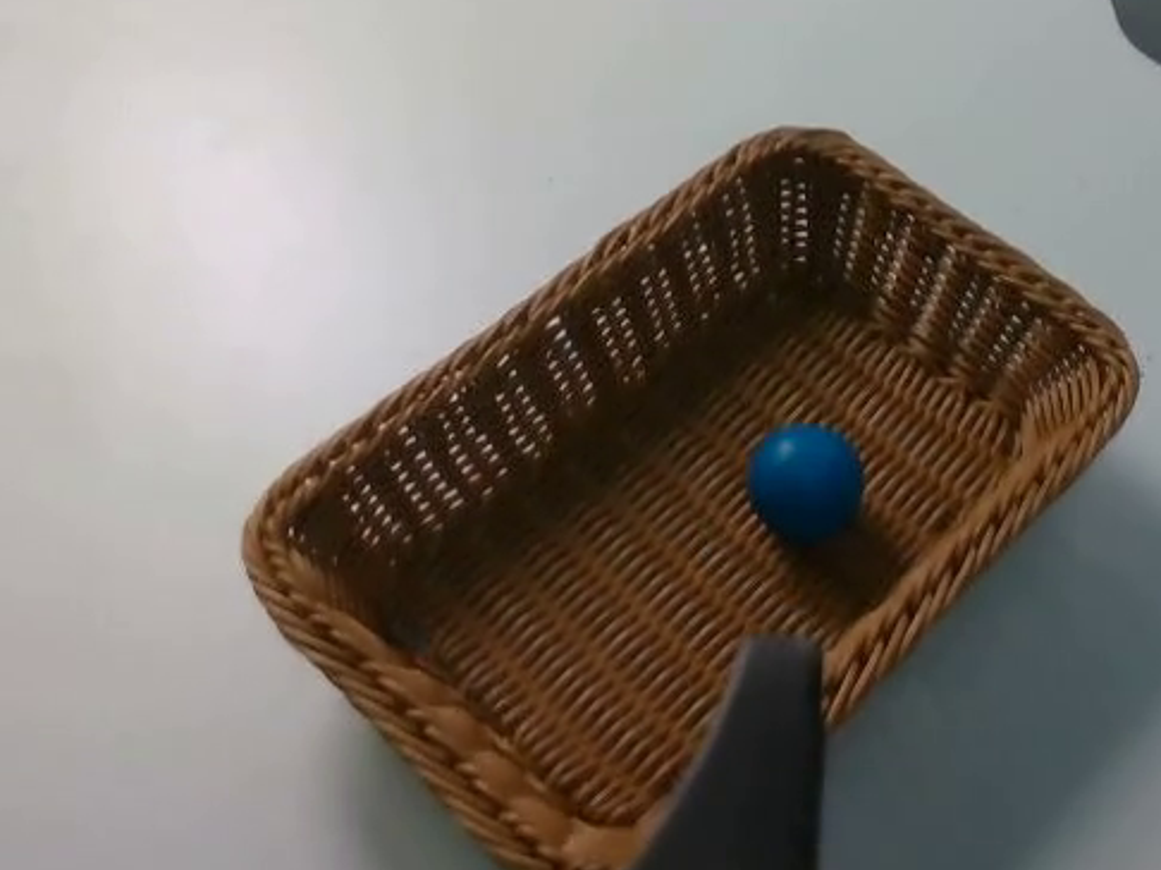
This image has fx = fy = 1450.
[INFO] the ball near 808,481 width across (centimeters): 4.3
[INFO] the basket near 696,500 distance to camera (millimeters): 570
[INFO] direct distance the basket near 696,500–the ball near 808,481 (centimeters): 5.8
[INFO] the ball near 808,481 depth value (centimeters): 53.2
